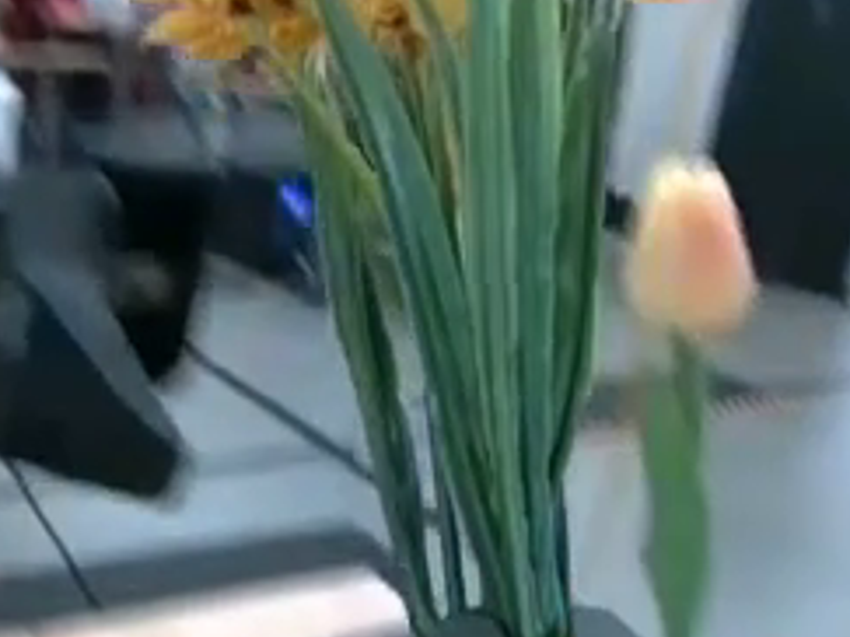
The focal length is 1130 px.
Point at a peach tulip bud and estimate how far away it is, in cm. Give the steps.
Position in the image: (694, 288)
Endpoints: (692, 166), (692, 337)
Apparent size = 337 − 166 = 171 px
Real size ≈ 4.5 cm
Depth = focal length × real size / apparent size = 1130 × 4.5 / 171 = 29.7 cm
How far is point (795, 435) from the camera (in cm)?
395.4
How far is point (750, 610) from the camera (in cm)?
272.7
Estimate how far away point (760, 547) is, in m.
3.073
